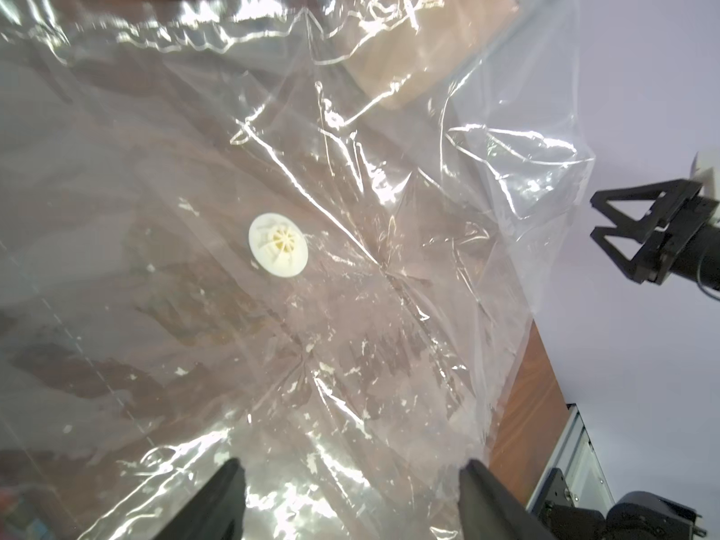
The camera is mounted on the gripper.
distance from camera to pixel x=552, y=428 - 0.530 m
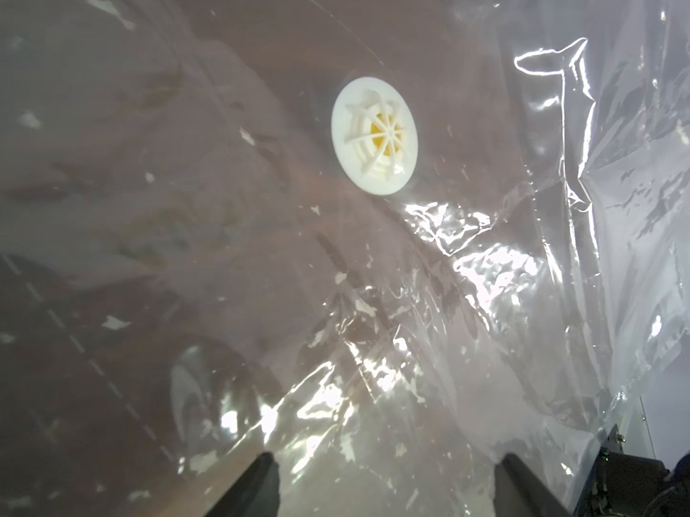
distance from camera to pixel x=249, y=495 - 0.076 m
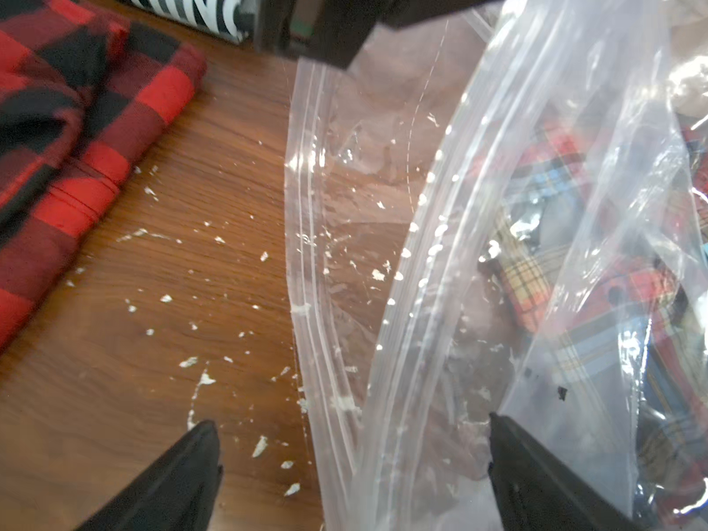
distance from camera to pixel x=499, y=436 - 0.089 m
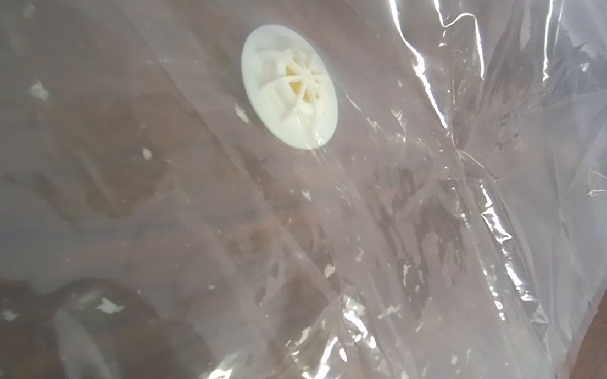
distance from camera to pixel x=28, y=6 - 0.120 m
